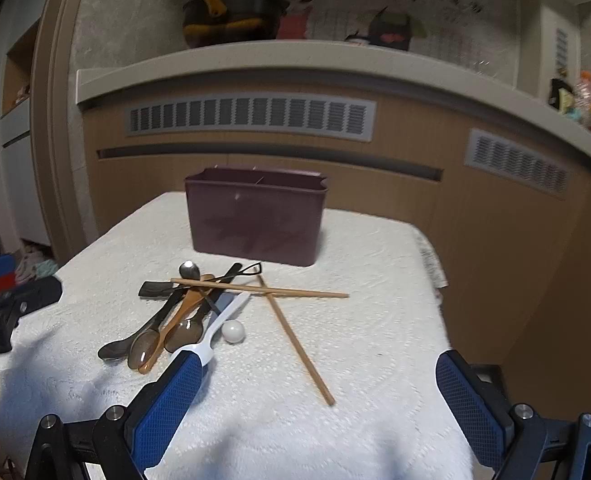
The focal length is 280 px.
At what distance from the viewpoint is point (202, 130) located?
0.558 metres

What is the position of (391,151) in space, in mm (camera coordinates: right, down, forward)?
(181, -175, 498)

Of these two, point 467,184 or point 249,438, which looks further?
point 467,184

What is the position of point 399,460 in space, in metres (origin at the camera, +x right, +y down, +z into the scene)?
(0.072, 0.157, 0.144)

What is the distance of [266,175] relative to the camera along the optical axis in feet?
1.299

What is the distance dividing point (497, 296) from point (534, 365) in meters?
0.255

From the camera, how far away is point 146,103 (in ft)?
1.800

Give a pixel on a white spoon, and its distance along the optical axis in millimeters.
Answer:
[204,349], 216 millimeters

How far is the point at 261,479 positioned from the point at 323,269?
26.9 centimetres

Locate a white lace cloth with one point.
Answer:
(366, 280)

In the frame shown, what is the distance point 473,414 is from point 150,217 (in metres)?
0.560

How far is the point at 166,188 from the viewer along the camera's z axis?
638mm

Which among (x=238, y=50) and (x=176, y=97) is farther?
(x=176, y=97)

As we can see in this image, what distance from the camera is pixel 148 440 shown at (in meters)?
0.059

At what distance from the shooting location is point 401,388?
0.670ft

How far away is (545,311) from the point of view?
0.504 metres

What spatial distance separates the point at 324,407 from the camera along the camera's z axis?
0.189 metres

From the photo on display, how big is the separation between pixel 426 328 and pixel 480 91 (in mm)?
439

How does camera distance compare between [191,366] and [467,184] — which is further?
[467,184]
